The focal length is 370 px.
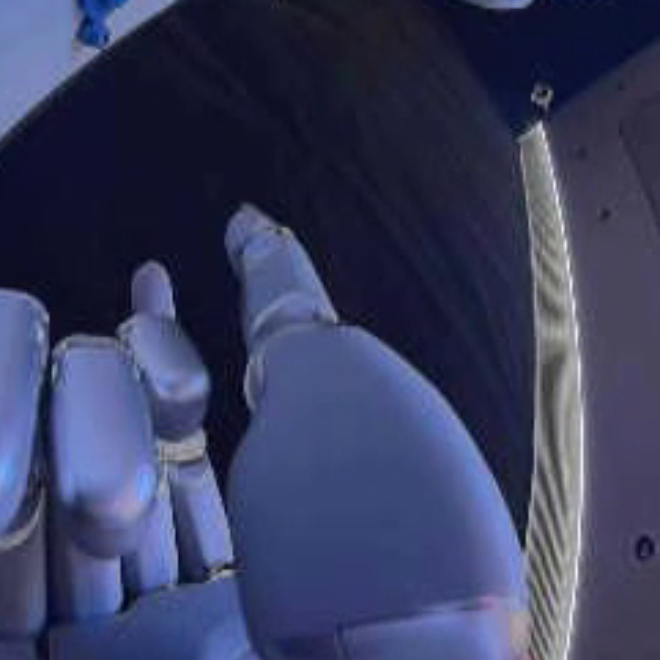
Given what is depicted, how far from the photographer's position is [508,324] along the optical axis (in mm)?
1477

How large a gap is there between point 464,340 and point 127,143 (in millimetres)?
1048

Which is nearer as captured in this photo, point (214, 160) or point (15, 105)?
point (15, 105)

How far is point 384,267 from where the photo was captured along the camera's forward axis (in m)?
1.00

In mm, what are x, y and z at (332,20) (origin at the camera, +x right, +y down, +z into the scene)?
(57, -948, 1261)

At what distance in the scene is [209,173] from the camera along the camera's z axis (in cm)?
69.3

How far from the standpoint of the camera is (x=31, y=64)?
0.575 feet

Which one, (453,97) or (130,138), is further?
(453,97)

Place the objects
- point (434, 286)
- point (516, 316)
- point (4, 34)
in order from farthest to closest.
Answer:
point (516, 316) > point (434, 286) > point (4, 34)

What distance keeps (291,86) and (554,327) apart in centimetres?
155.3

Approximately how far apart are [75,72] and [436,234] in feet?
3.82

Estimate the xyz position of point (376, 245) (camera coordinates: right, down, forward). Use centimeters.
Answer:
(12.8, -18.3, 100.0)

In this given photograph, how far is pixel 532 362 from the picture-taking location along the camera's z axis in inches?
62.30

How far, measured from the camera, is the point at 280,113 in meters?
0.89

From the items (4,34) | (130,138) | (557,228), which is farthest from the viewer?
(557,228)

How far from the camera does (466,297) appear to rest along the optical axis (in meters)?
1.27

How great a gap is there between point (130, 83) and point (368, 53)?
1043 millimetres

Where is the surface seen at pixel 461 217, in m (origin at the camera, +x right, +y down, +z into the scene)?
(0.527, -0.353, 1.428)

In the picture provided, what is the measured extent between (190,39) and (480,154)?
1.57 m

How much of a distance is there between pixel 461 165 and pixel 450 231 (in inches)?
17.40

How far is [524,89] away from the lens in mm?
2483

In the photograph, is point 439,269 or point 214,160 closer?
point 214,160

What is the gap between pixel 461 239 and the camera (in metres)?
1.37
